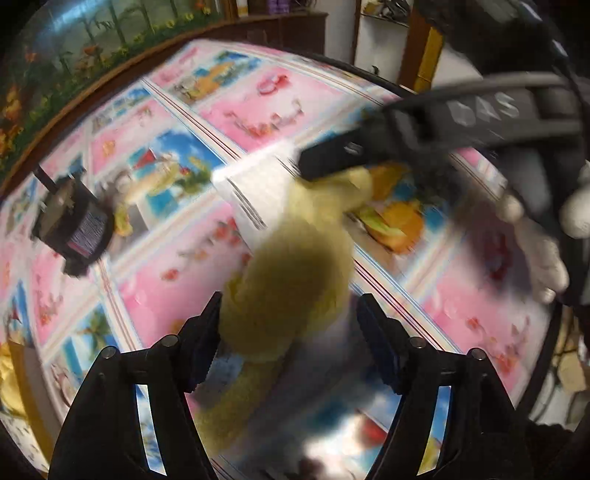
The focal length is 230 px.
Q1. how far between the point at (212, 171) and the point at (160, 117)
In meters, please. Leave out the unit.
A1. 0.156

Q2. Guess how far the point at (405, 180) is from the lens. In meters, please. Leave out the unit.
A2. 0.160

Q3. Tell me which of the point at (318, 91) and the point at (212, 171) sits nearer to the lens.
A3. point at (212, 171)

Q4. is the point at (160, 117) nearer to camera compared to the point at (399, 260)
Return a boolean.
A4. False

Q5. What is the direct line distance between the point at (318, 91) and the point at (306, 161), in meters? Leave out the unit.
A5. 0.160

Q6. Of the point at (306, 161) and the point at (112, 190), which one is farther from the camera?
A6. point at (112, 190)

